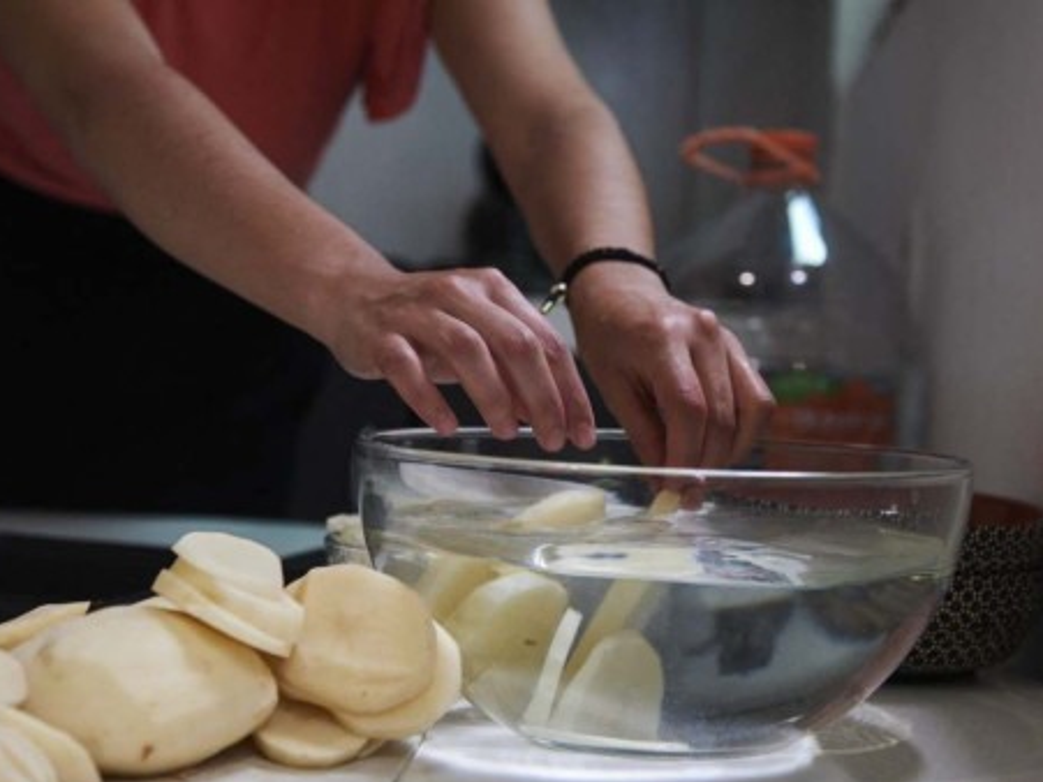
The physical length of the glass bowl comes to roughly 21.4 centimetres.
In reality, the sliced potato in water @ (x=614, y=690) is 4.2 centimetres wide.
The sliced potato in water @ (x=614, y=690) has a depth from the camera of 79.3 centimetres.
In the depth comparison of the glass bowl and the black bracelet, the closer one is the glass bowl.
